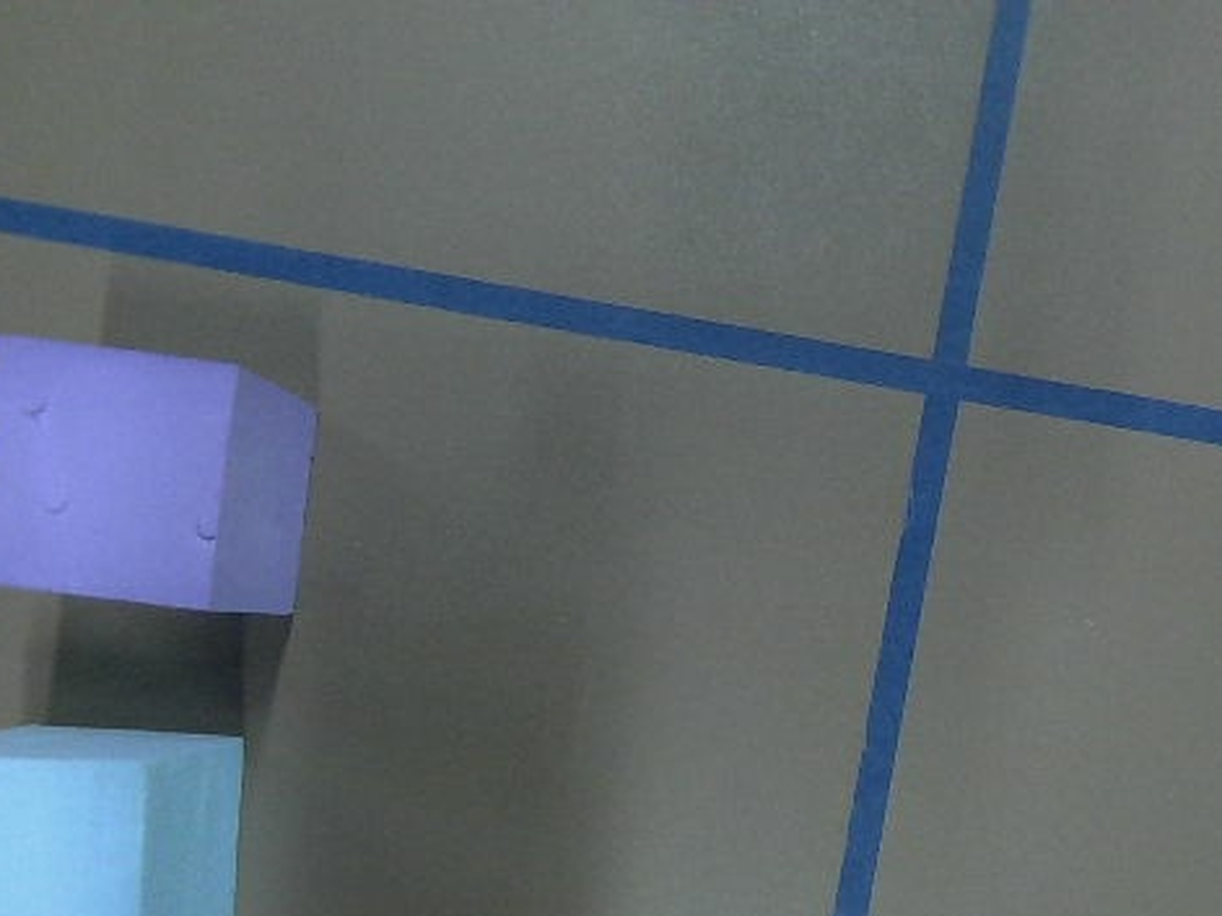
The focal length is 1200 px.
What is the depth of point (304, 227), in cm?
34.8
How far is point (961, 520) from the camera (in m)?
0.35
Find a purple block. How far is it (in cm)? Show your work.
Position in the image: (136, 478)
Endpoints: (125, 598), (155, 356)
Span in pixels = √((155 - 125)² + (598 - 356)²) = 244 px
Actual span ≈ 5.9 cm
Distance from the camera = focal length · actual span / span in pixels = 1200 · 5.9 / 244 = 29.0 cm
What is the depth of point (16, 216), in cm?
34.7
